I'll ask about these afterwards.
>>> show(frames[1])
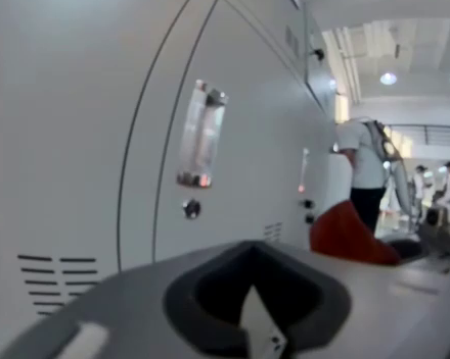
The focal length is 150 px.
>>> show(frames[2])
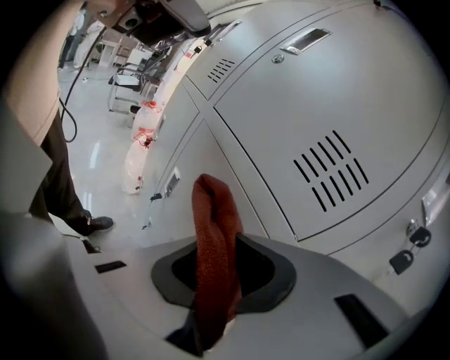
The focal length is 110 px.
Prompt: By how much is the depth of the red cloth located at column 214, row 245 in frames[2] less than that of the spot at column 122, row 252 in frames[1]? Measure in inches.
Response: 1.6 inches

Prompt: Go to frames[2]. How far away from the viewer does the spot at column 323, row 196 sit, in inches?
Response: approximately 3.5 inches

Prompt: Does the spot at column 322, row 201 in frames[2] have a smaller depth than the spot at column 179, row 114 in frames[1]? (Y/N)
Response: Y

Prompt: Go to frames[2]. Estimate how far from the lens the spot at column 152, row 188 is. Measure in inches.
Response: approximately 17.8 inches

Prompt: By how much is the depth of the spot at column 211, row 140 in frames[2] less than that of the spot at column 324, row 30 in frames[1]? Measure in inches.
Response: 27.9 inches

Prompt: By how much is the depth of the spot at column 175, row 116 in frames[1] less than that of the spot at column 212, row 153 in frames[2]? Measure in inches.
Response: 2.2 inches

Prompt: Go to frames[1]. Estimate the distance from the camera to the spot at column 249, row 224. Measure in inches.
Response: approximately 8.9 inches

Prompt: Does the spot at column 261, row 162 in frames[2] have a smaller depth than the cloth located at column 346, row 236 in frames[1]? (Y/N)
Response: N

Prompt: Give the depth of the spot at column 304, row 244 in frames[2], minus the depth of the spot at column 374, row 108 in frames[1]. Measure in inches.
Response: -161.8 inches

